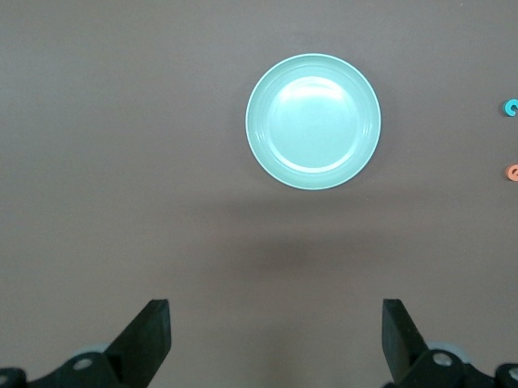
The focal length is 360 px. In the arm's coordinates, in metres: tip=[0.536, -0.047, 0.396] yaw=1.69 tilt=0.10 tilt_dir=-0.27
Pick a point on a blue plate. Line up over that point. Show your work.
Blue plate: pixel (312, 115)
Spot straight below the gripper: (302, 166)
Error right in the picture ≈ 0.015 m
Error up in the picture ≈ 0.077 m
Picture right, in the arm's axes = (cos(yaw), sin(yaw)) = (cos(1.69), sin(1.69)) = (-0.119, 0.993)
Picture up, in the arm's axes = (-sin(yaw), cos(yaw)) = (-0.993, -0.119)
Move = error right × picture right + error up × picture up = 0.015 × (-0.119, 0.993) + 0.077 × (-0.993, -0.119) = (-0.078, 0.006) m
Goal = tip + move = (0.536, -0.047) + (-0.078, 0.006) = (0.458, -0.041) m
Length of the move = √((-0.078)² + 0.006²) = 0.078 m
Lined up before moving (within 0.02 m)? 0.078 ≥ 0.02, so no
